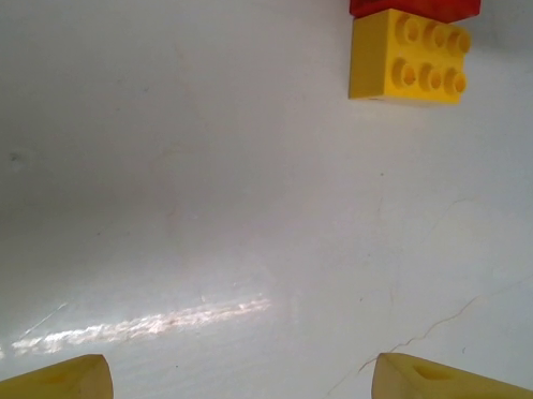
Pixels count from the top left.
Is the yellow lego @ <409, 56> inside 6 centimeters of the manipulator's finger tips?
No.
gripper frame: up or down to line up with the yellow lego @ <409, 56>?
Up.
